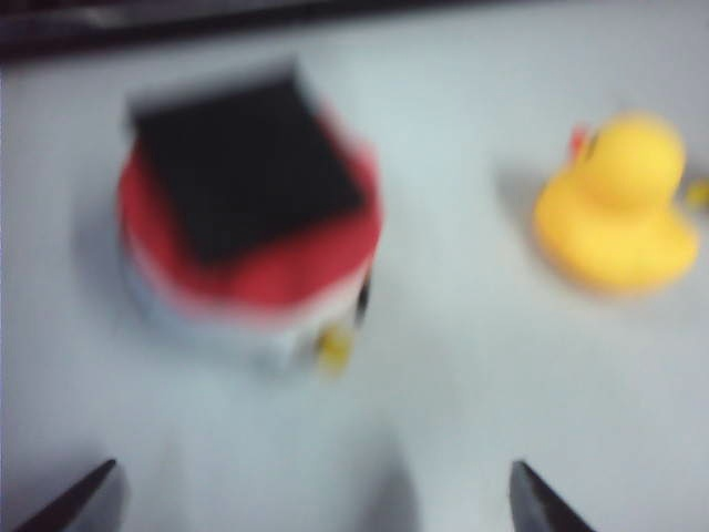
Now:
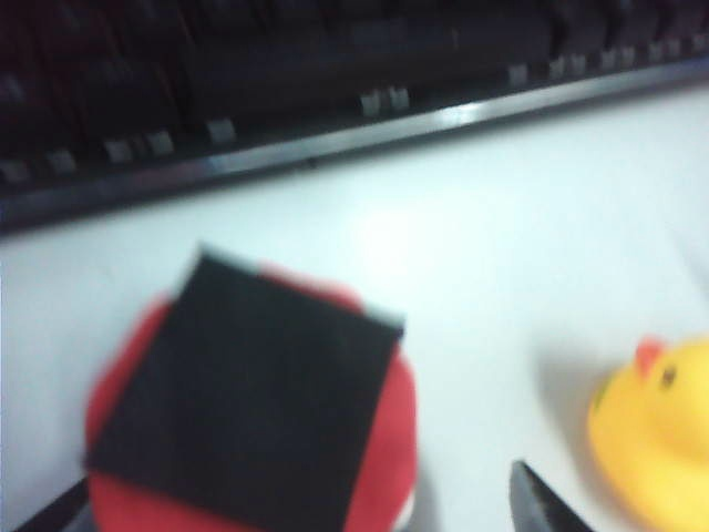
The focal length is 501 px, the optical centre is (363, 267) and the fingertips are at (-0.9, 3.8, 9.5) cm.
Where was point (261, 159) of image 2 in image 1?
out of view
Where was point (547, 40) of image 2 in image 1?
out of view
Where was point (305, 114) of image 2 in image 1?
out of view
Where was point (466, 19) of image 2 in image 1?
out of view
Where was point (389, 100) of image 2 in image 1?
out of view
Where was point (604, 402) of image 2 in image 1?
[547, 189]
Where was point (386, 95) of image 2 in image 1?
out of view
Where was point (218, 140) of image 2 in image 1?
out of view
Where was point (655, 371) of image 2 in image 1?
[583, 147]
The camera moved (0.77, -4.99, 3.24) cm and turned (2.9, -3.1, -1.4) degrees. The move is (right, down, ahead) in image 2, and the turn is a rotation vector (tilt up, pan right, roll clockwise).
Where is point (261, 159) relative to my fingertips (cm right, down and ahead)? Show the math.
Match in image 1: out of view, so can't triangulate
Depth by eye ≈ 13.8 cm
Right of the camera = (x - centre x) · depth / focal length = (261 - 363) · 13.8 / 501 = -2.8 cm
Down from the camera = (y - centre y) · depth / focal length = (159 - 267) · 13.8 / 501 = -3.0 cm
Offset = (right, down, depth) - fingertips = (-2.8, -3.0, 13.8) - (-0.9, 3.8, 9.5) = (-1.9, -6.8, 4.3) cm
Would closing now pinch that exact spot? no
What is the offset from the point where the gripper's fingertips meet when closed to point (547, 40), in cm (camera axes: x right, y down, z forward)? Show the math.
Match in image 1: out of view, so can't triangulate
Depth by eye ≈ 15.7 cm
Right of the camera = (x - centre x) · depth / focal length = (547 - 363) · 15.7 / 501 = 5.8 cm
Down from the camera = (y - centre y) · depth / focal length = (40 - 267) · 15.7 / 501 = -7.1 cm
Offset = (right, down, depth) - fingertips = (5.8, -7.1, 15.7) - (-0.9, 3.8, 9.5) = (6.7, -10.9, 6.2) cm
Would closing now pinch that exact spot? no
